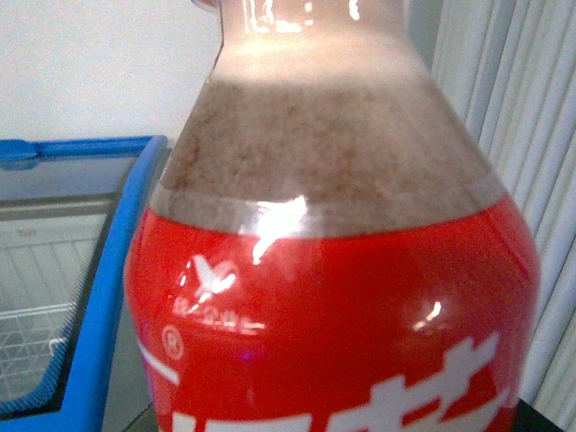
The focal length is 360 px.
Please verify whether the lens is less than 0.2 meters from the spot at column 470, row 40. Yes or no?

no

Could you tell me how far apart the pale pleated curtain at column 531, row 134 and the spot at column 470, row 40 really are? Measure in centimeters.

about 17.2 centimeters

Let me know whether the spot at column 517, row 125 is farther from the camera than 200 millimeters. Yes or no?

yes

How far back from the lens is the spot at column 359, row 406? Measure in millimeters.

about 87 millimeters

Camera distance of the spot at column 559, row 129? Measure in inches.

about 15.2 inches

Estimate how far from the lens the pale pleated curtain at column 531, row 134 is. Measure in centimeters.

about 42.3 centimeters

